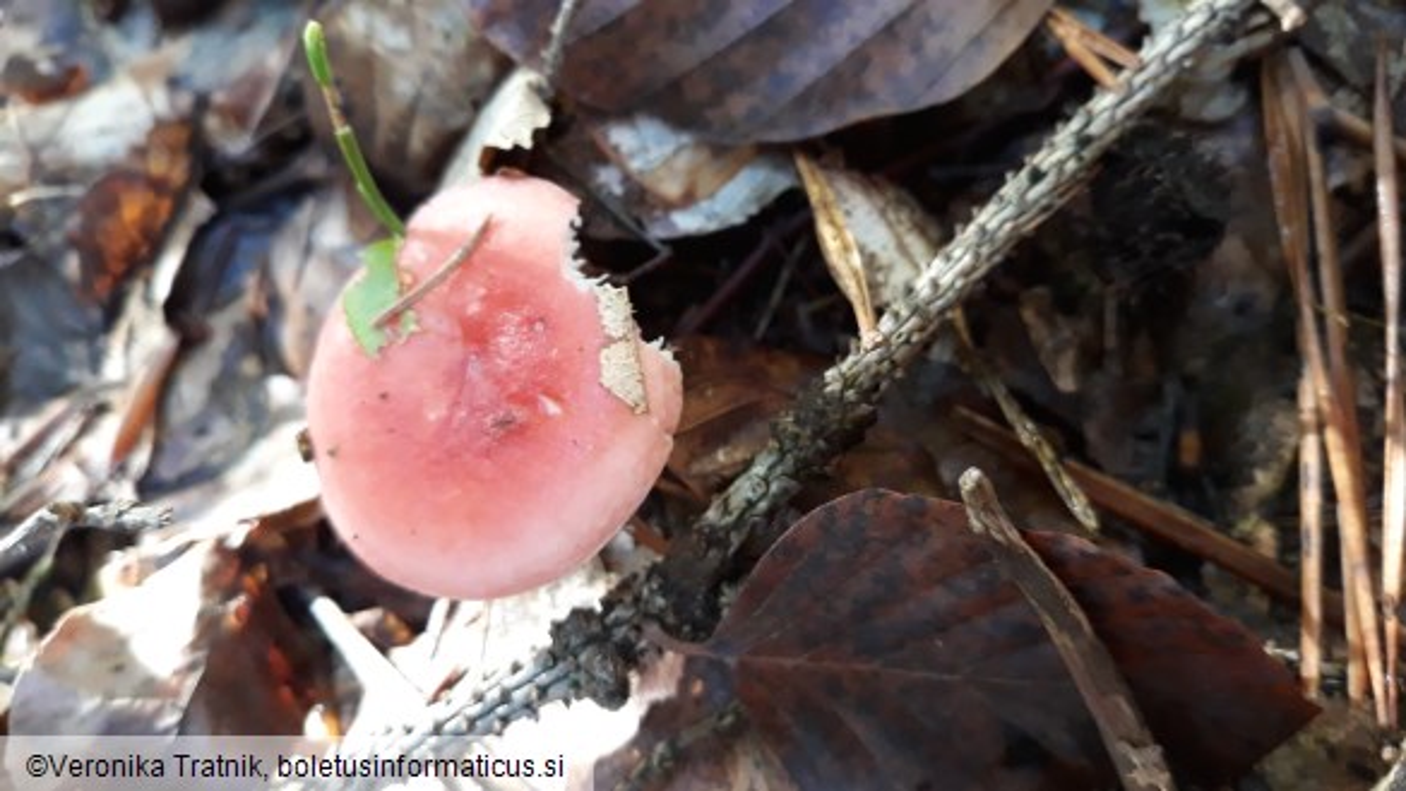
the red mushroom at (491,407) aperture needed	1.8 inches.
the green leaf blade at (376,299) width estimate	0.3 inches.
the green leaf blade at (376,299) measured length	0.5 inches.
